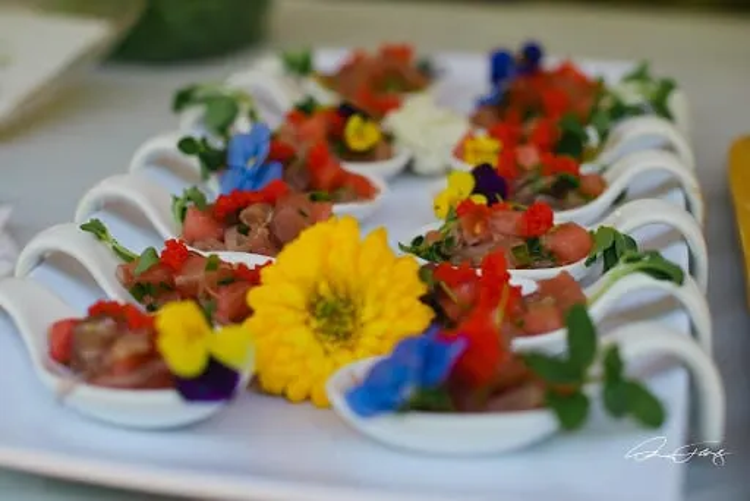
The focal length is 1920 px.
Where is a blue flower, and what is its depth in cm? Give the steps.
Pixel: (405, 374)
Edge pixels: (352, 409), (462, 339)
Apparent size = √((462 - 352)² + (409 - 339)²) = 130 px
Real size ≈ 4.0 cm
Distance from the camera = focal length · real size / apparent size = 1920 · 4.0 / 130 = 59.1 cm
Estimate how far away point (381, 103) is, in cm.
90.5
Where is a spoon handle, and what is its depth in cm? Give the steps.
Pixel: (690, 359)
Edge pixels: (630, 324), (725, 415)
Apparent size = √((725 - 630)² + (415 - 324)²) = 132 px
Real size ≈ 4.1 cm
Distance from the camera = focal length · real size / apparent size = 1920 · 4.1 / 132 = 59.6 cm
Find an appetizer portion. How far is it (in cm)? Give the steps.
Pixel: (489, 359)
Edge pixels: (375, 362), (656, 400)
Apparent size = √((656 - 375)² + (400 - 362)²) = 284 px
Real size ≈ 8.7 cm
Distance from the camera = focal length · real size / apparent size = 1920 · 8.7 / 284 = 58.8 cm
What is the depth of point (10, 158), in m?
0.903
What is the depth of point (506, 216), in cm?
72.3
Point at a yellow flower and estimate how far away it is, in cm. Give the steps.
Pixel: (331, 308)
Edge pixels: (258, 371), (393, 254)
Apparent size = √((393 - 258)² + (371 - 254)²) = 179 px
Real size ≈ 5.8 cm
Distance from the camera = focal length · real size / apparent size = 1920 · 5.8 / 179 = 62.2 cm
